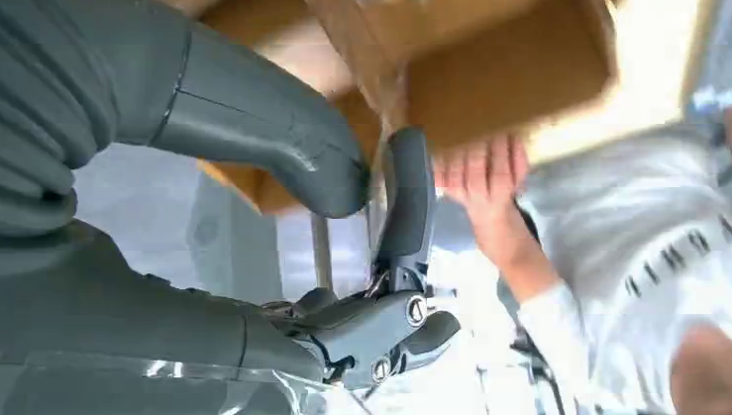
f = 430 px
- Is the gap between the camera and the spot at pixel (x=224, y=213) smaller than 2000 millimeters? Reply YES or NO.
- YES
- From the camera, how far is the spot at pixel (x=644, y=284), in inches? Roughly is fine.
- 26 inches
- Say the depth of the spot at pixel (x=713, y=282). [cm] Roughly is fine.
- 63 centimeters
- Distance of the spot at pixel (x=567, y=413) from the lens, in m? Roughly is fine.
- 1.68 meters
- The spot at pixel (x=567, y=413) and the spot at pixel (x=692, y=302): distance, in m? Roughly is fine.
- 1.30 meters
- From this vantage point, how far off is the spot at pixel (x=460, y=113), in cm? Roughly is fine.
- 22 centimeters
